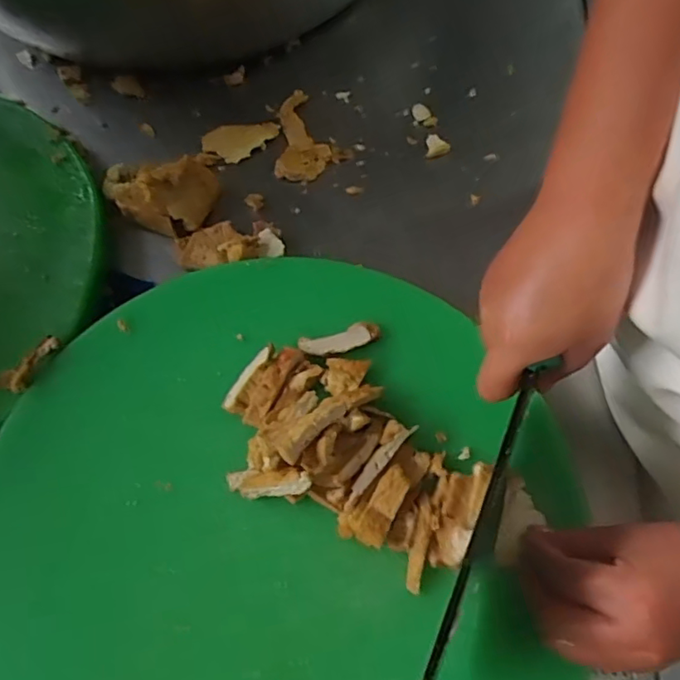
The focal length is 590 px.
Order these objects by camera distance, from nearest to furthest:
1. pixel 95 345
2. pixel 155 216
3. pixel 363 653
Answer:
1. pixel 363 653
2. pixel 95 345
3. pixel 155 216

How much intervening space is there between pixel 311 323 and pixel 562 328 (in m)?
0.196

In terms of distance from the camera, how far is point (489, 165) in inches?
21.13

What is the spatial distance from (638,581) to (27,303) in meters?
0.465

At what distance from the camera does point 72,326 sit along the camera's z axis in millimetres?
467

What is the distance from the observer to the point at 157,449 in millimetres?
409

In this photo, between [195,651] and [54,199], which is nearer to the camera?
[195,651]

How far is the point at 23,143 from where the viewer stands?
0.556 metres

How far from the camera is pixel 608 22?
293 millimetres

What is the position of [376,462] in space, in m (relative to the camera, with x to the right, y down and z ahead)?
(0.023, 0.078, 0.375)

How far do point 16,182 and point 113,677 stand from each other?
1.365 ft

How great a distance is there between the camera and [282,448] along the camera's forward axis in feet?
1.182

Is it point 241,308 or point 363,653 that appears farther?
point 241,308

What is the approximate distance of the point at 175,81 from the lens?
634 mm

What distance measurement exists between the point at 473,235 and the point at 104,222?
12.53 inches

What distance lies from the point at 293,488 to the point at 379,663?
116 mm

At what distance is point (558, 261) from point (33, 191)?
0.453 meters

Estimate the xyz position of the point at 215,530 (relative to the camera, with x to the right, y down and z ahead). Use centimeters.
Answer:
(-8.1, 12.4, 38.5)

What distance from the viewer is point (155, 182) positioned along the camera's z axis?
50.7cm

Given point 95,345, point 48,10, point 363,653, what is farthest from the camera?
point 48,10

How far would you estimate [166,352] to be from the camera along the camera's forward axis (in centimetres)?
43.4

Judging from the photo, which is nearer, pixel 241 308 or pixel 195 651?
pixel 195 651

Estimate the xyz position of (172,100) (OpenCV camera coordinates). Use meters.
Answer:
(-0.178, -0.253, 0.626)
